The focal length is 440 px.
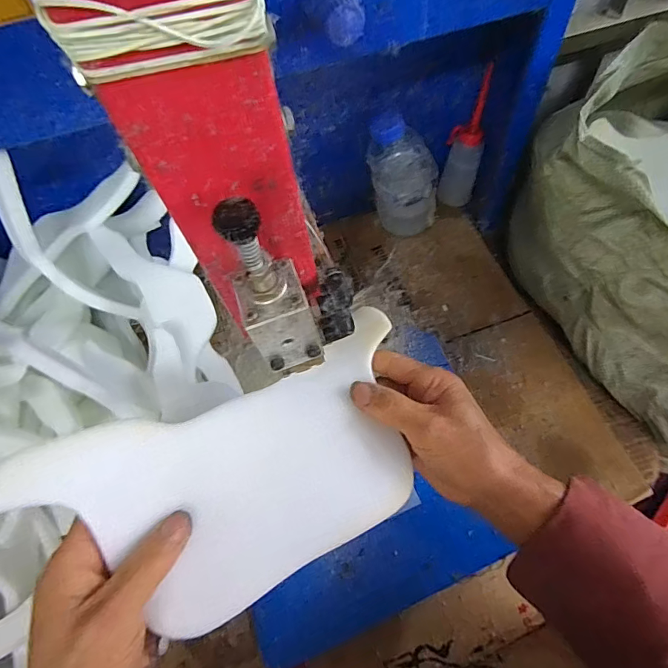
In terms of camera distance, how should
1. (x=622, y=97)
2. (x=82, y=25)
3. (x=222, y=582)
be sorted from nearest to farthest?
1. (x=82, y=25)
2. (x=222, y=582)
3. (x=622, y=97)

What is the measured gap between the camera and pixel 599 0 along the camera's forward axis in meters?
0.54

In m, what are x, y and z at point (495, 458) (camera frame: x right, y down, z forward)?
(0.109, 0.083, 0.293)

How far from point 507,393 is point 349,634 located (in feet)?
0.99

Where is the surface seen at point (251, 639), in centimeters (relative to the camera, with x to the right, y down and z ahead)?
(-7.7, 28.9, 43.2)

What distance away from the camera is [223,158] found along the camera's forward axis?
180 mm

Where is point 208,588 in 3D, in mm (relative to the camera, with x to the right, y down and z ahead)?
(-72, 147, 264)

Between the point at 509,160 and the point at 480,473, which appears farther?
the point at 509,160

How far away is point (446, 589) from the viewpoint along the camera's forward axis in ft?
1.45

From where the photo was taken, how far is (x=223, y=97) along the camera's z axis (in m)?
0.16

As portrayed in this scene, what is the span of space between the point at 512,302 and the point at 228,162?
47.8 centimetres

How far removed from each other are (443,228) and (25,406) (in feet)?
1.78

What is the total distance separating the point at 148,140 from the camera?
0.536 ft

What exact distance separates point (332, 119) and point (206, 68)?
1.360ft

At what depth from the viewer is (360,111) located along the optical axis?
0.53 meters

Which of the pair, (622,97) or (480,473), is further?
(622,97)

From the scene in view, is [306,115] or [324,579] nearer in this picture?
[324,579]

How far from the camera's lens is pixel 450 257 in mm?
611

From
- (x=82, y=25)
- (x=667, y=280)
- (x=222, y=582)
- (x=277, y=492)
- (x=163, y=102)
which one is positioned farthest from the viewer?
(x=667, y=280)

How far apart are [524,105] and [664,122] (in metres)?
0.35

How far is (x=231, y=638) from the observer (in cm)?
43.1

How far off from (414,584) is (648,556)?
0.24 m

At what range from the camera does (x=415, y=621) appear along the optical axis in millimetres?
445
